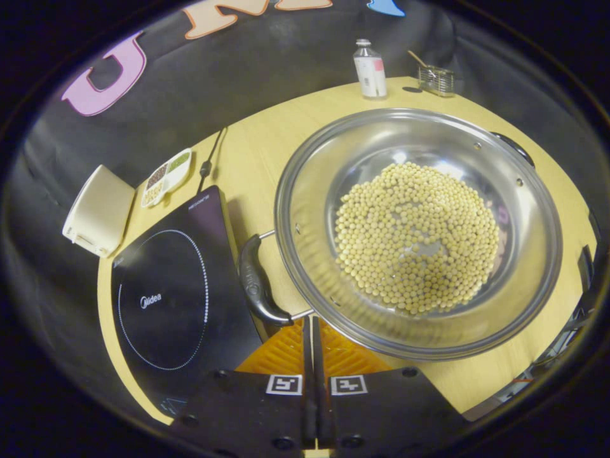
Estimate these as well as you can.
[request] cooktop visible? (yes/no)
[reply] Yes
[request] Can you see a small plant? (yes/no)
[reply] No
